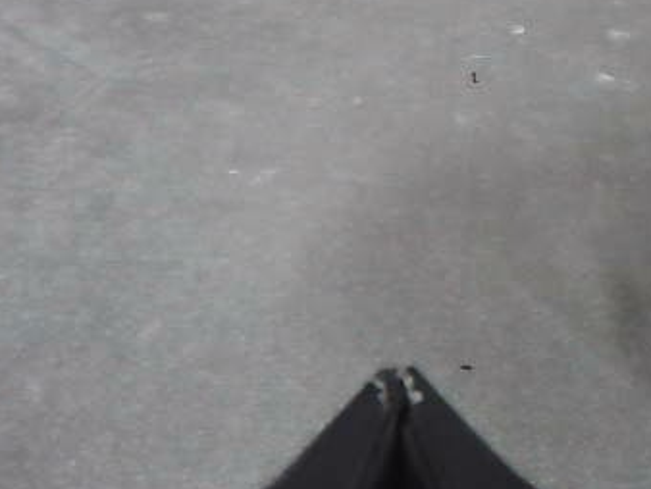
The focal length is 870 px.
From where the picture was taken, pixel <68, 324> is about 32.3 centimeters away.
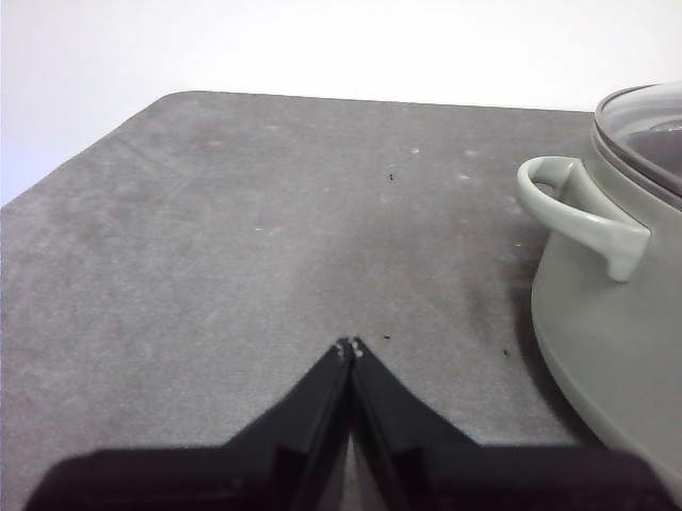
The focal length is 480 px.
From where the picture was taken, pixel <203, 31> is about 69.9 centimeters away.
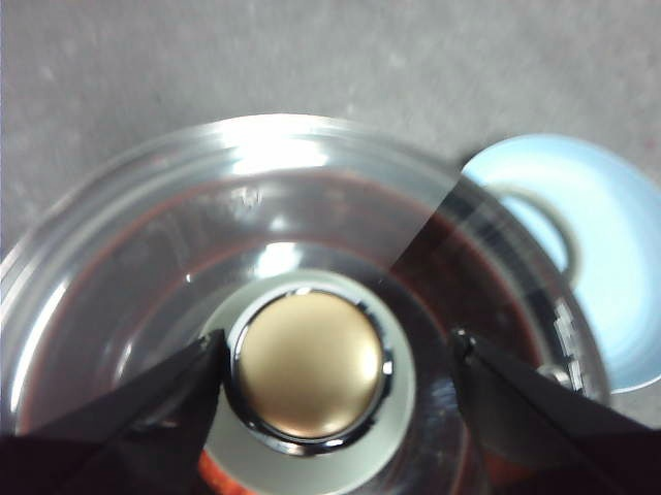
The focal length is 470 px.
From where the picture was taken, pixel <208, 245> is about 23.6 centimeters away.
